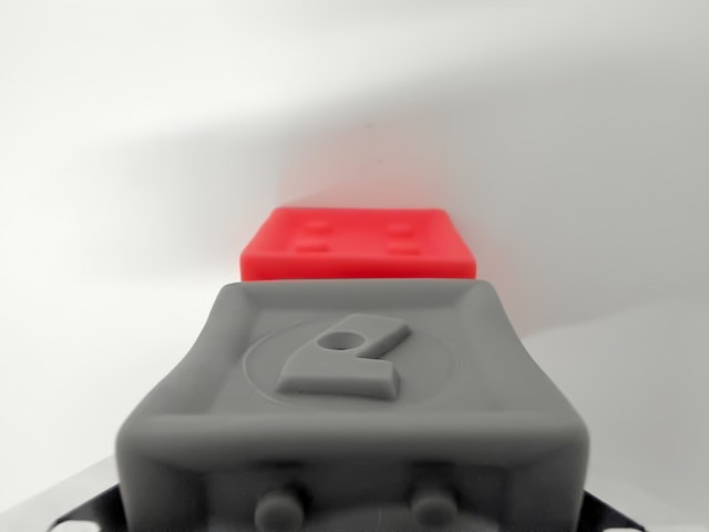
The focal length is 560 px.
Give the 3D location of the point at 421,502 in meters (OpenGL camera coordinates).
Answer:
(0.007, -0.029, -0.070)

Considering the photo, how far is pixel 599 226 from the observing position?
0.177 m

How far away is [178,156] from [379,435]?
129 mm

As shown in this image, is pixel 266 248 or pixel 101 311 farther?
pixel 101 311

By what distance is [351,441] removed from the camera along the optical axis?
0.228 feet

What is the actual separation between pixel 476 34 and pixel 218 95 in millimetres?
77

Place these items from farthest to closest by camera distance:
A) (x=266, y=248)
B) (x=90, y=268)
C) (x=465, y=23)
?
1. (x=90, y=268)
2. (x=465, y=23)
3. (x=266, y=248)

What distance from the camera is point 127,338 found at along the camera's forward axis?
18.8 centimetres

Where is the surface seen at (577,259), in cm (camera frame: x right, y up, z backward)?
(6.8, 0.2, -18.0)

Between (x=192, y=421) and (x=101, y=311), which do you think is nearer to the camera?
(x=192, y=421)

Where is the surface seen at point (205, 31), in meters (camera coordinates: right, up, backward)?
(-0.045, 0.067, -0.161)

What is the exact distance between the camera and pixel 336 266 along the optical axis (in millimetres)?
126

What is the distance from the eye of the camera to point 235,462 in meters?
0.070

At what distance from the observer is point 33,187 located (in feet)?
0.570

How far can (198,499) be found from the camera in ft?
0.236

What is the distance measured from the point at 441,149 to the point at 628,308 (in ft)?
0.267

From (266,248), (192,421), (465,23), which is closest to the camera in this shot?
(192,421)

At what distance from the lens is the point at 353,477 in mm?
71

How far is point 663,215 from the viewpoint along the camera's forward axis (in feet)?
0.576

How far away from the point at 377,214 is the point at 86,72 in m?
0.094

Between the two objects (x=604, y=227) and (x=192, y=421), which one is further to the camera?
(x=604, y=227)

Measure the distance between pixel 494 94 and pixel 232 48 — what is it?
77 mm

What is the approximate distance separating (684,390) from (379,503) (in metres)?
0.162
